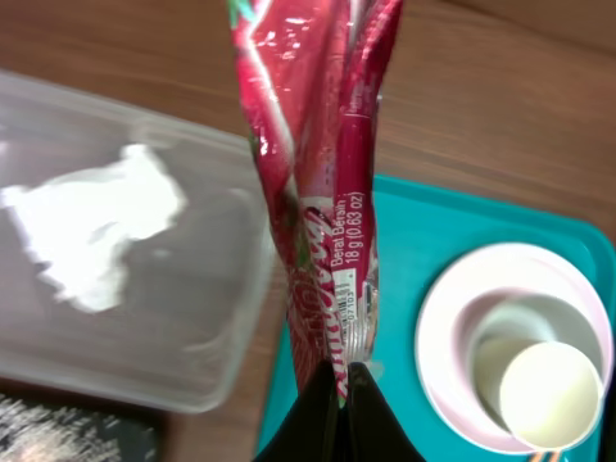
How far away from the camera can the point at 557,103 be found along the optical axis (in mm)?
410

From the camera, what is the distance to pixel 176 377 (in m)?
0.375

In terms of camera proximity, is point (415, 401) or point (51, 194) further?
point (415, 401)

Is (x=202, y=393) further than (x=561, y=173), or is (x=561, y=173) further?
(x=561, y=173)

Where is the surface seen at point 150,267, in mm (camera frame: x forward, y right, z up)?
(384, -139, -33)

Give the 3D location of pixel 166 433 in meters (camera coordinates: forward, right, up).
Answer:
(0.371, -0.123, -0.176)

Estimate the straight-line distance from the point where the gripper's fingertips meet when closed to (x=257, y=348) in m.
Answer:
0.298

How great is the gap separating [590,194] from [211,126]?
1.258 ft

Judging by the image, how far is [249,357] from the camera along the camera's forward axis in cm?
37.9

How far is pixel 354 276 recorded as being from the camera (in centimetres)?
8.6

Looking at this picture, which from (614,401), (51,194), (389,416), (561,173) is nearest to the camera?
(389,416)

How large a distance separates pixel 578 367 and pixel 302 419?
30.9cm

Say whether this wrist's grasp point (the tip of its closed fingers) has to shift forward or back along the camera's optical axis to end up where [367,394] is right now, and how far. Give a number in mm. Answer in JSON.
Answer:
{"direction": "back", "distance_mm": 21}

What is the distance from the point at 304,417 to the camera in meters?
0.066

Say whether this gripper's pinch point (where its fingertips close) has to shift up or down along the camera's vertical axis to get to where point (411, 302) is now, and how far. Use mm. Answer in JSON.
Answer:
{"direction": "down", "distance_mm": 32}

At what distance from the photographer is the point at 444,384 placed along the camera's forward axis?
363mm

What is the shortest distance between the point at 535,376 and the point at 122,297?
34.5 cm

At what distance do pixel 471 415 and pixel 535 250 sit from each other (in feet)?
0.530

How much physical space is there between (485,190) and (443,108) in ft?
0.302

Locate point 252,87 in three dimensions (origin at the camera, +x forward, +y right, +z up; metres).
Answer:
(0.091, -0.012, 0.031)

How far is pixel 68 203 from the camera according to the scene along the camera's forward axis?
1.056ft

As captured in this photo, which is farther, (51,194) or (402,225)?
(402,225)

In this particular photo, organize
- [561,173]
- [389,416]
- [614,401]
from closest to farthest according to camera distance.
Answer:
1. [389,416]
2. [614,401]
3. [561,173]

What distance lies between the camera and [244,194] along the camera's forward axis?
1.279ft

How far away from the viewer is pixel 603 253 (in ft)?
1.254

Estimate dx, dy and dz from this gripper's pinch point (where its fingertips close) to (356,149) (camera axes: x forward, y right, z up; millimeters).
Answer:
(-13, 2, 50)

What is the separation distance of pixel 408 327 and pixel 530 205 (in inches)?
6.80
